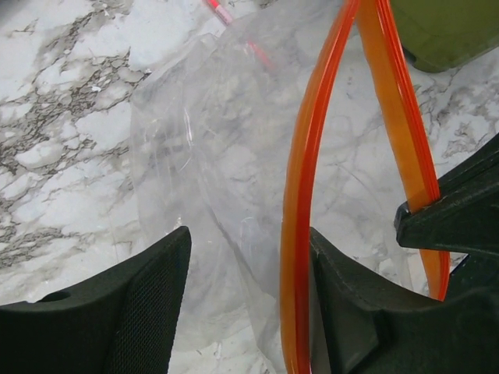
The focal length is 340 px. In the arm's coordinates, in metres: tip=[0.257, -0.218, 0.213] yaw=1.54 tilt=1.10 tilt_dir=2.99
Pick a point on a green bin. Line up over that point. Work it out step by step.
Green bin: pixel (450, 29)
Spot straight below the gripper: (201, 250)
Gap right in the picture ≈ 0.254 m
Gap up in the picture ≈ 0.238 m
Picture right, in the arm's axes = (cos(yaw), sin(yaw)) = (cos(1.54), sin(1.54)) = (0.031, 1.000)
Picture up, in the arm's axes = (-sin(yaw), cos(yaw)) = (-1.000, 0.031)
Move = gap right × picture right + gap up × picture up = 0.254 × (0.031, 1.000) + 0.238 × (-1.000, 0.031) = (-0.230, 0.261) m
Target = tip + move = (0.257, -0.218) + (-0.230, 0.261) = (0.027, 0.043) m
Length of the move = √((-0.230)² + 0.261²) = 0.348 m
Lined up before the move (within 0.02 m)? 0.348 ≥ 0.02, so no
